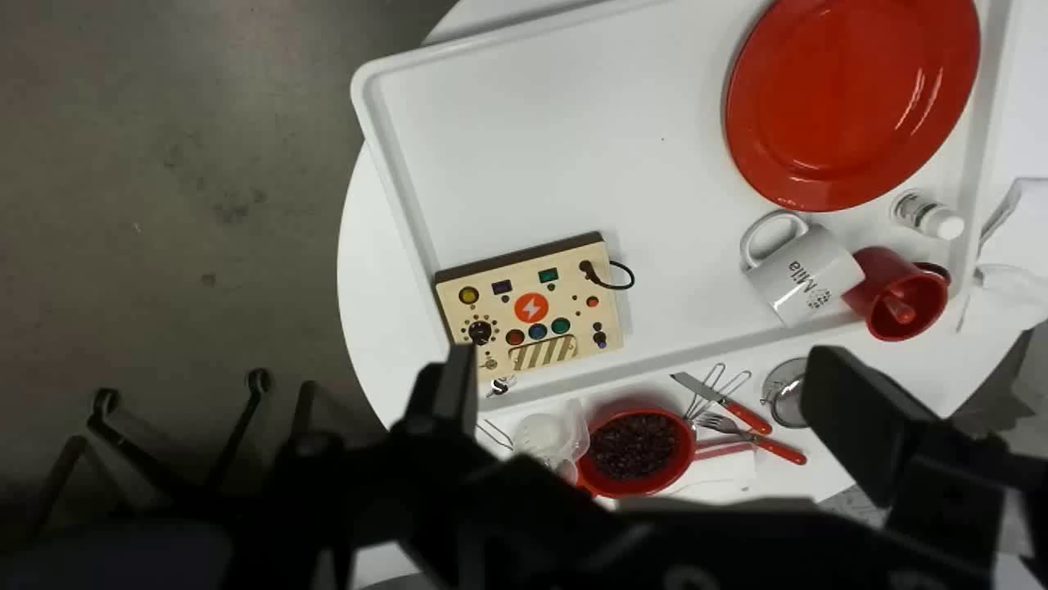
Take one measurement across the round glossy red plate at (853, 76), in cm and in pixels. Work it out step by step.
Real size ≈ 25.3 cm
Edges: (726, 106), (964, 106)
Size in the image = 964 − 726 = 238 px
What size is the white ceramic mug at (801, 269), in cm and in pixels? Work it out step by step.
Real size ≈ 12.0 cm
Edges: (762, 218), (827, 304)
Size in the image = √((827 − 762)² + (304 − 218)²) = 108 px
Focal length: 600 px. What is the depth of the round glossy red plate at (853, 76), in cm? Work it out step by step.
Distance from the camera = focal length × real size ÷ size in the image = 600 × 25.3 ÷ 238 = 63.8 cm
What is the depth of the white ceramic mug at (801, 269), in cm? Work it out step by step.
Distance from the camera = focal length × real size ÷ size in the image = 600 × 12.0 ÷ 108 = 66.7 cm
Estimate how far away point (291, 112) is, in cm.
134.8
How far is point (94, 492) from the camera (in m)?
1.820
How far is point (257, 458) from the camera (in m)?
1.834
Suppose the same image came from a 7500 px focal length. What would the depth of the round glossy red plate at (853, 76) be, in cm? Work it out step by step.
Distance from the camera = focal length × real size ÷ size in the image = 7500 × 25.3 ÷ 238 = 797.3 cm
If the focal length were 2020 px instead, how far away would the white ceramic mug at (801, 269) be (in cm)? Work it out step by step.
Distance from the camera = focal length × real size ÷ size in the image = 2020 × 12.0 ÷ 108 = 224.4 cm
